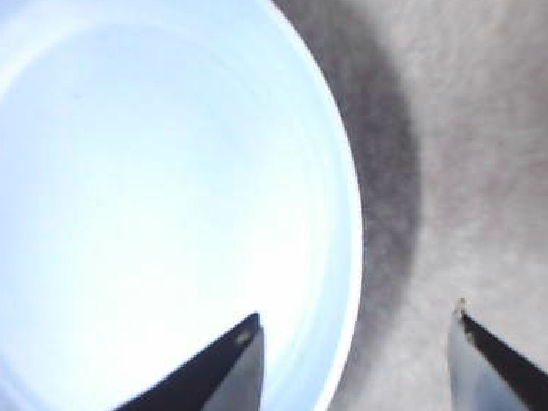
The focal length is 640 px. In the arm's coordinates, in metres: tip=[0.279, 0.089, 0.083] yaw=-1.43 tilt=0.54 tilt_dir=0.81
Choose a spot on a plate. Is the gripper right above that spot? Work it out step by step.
Plate: at (126, 174)
Going straight down, the gripper lands at: (448, 314)
Error right in the picture ≈ -0.117 m
Error up in the picture ≈ 0.044 m
Picture right, in the arm's axes = (cos(yaw), sin(yaw)) = (cos(-1.43), sin(-1.43)) = (0.140, -0.990)
Picture up, in the arm's axes = (-sin(yaw), cos(yaw)) = (0.990, 0.140)
Move = error right × picture right + error up × picture up = -0.117 × (0.140, -0.990) + 0.044 × (0.990, 0.140) = (0.027, 0.122) m
New position = tip + move = (0.279, 0.089) + (0.027, 0.122) = (0.306, 0.211) m
Length of the move = √(0.027² + 0.122²) = 0.125 m
Lined up (within 0.02 m)? 0.125 ≥ 0.02, so no
